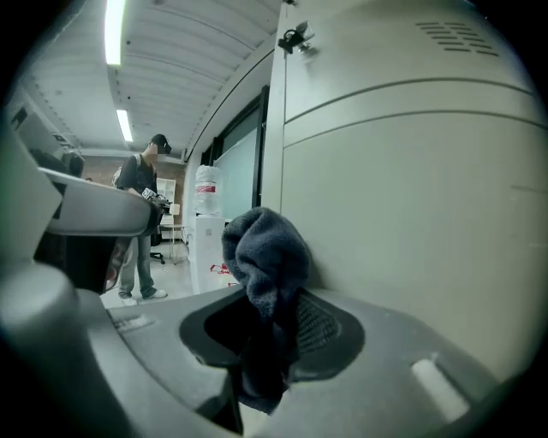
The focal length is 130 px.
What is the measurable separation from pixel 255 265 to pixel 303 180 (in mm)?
80

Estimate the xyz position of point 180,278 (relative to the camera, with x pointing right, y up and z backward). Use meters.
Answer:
(-1.354, -0.847, -1.524)

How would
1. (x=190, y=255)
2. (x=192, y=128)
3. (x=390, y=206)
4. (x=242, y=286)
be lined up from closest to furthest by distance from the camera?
(x=390, y=206) < (x=242, y=286) < (x=190, y=255) < (x=192, y=128)

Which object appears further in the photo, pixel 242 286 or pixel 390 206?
pixel 242 286

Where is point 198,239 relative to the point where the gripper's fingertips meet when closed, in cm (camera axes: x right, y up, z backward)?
(-64.4, -12.1, -89.9)

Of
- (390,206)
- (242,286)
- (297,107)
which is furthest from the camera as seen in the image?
(297,107)

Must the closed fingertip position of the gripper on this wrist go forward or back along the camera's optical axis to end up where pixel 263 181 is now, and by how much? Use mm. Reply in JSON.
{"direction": "forward", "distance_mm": 40}

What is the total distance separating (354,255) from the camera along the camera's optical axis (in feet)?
0.26

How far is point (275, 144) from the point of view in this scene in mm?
134

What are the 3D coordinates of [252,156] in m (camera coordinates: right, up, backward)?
(-0.286, 0.814, -1.545)

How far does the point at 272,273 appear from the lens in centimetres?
8.2

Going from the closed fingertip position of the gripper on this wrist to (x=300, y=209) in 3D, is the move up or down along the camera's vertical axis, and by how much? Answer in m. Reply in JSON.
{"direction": "up", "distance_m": 0.062}

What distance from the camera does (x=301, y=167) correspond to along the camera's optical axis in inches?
4.31

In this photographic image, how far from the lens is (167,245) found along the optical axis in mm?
2855

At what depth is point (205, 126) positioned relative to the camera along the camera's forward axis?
2.19m

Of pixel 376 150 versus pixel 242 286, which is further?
pixel 242 286

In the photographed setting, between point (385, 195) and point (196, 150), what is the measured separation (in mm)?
4255

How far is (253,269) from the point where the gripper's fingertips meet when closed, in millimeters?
33

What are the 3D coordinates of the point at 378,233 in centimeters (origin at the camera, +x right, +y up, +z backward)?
(6.4, -0.9, -6.8)

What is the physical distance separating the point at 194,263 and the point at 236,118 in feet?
7.87

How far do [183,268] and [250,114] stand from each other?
279.4 cm

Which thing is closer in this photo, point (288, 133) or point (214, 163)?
point (288, 133)

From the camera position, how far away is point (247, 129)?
176.2 cm

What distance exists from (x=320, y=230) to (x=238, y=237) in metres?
0.06

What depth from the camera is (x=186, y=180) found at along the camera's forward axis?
3.43 metres

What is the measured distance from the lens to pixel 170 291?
118.8 cm

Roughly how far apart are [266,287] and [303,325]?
0.04 m
